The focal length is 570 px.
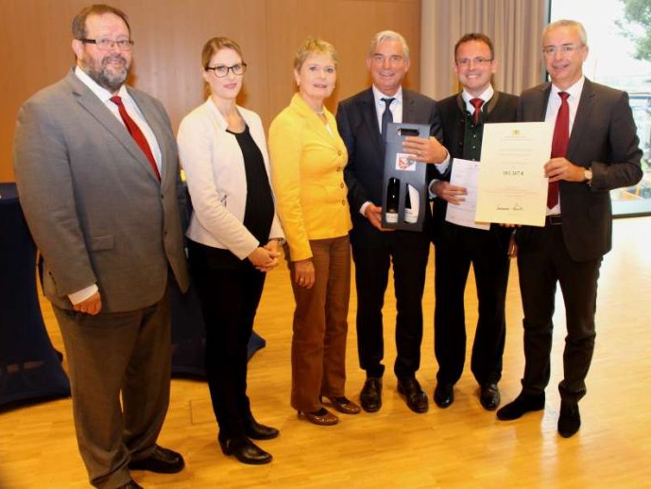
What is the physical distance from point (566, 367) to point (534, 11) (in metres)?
5.26

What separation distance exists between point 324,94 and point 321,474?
161cm

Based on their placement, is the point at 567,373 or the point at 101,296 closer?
the point at 101,296

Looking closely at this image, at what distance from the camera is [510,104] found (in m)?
2.64

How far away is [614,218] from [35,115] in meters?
7.37

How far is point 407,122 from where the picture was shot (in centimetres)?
262

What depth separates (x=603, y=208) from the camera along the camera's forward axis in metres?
2.46

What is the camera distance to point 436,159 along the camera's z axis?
2579mm

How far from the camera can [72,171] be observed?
1855 mm

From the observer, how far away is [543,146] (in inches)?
93.6

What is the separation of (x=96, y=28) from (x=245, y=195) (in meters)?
0.76

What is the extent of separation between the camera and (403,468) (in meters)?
2.43

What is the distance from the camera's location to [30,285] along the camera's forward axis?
294 cm

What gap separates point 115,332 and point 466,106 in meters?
1.82

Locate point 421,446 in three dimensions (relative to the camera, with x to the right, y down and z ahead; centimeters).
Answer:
(44, 92, 259)

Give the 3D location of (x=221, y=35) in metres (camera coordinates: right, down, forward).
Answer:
(-1.06, -2.12, 5.79)

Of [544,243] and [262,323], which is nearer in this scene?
[544,243]

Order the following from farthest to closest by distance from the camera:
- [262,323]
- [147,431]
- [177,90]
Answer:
[177,90] → [262,323] → [147,431]

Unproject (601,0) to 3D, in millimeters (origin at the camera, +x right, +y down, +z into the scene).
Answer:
(3464, -3061, 7173)

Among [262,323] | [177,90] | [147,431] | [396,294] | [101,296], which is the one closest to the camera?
[101,296]

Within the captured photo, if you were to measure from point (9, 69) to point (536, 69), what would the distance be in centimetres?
565

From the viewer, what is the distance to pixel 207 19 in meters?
5.74

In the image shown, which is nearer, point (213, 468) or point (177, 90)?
point (213, 468)
